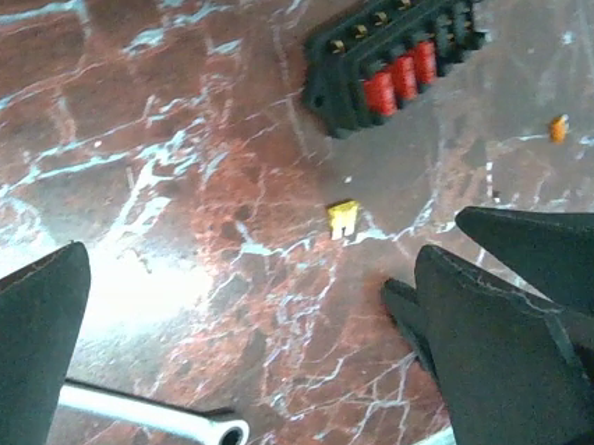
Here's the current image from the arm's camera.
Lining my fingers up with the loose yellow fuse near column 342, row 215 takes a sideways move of 5.3cm right.
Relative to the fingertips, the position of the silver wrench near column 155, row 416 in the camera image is lower.
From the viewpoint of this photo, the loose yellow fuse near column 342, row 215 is 29.0cm away.
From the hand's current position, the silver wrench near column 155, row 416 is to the left.
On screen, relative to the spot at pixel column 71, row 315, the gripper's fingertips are higher.
